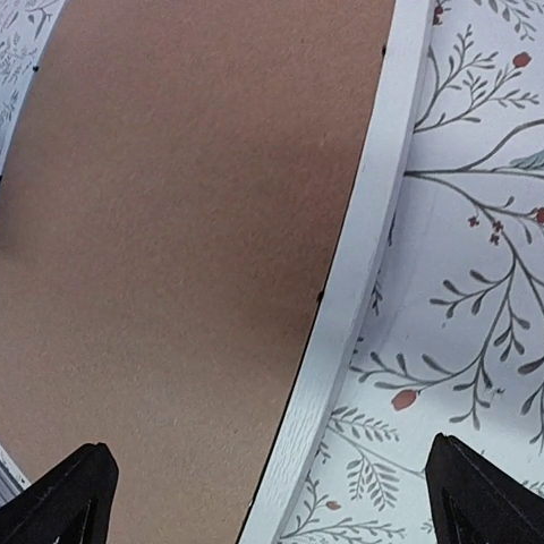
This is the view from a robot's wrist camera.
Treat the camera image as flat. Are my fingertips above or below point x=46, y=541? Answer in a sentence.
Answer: The fingertips appear above point x=46, y=541 in the camera image.
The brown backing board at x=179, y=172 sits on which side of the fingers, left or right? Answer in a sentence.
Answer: Aligning the TCP with the brown backing board at x=179, y=172 requires a shift to the left.
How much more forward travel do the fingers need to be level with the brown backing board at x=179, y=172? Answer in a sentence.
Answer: Along the tool axis, the brown backing board at x=179, y=172 sits beyond the tool tip by 128 mm.
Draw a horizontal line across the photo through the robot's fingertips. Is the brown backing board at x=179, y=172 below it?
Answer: No.
